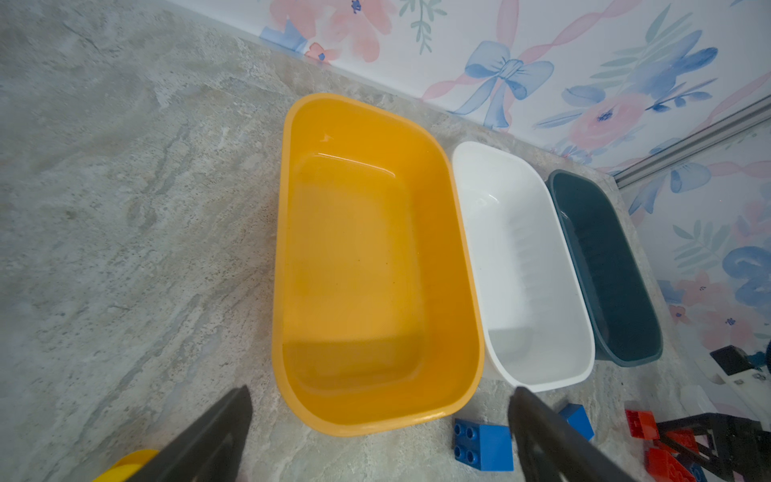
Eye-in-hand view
**Question:** To move the blue lego at (574, 414) closer to the middle of the picture, which way would it have to go, right or left?
**Answer:** left

**Question:** If I crop the image to keep only what lies right of the gripper, will the blue lego at (574, 414) still be in the crop?
**Answer:** yes

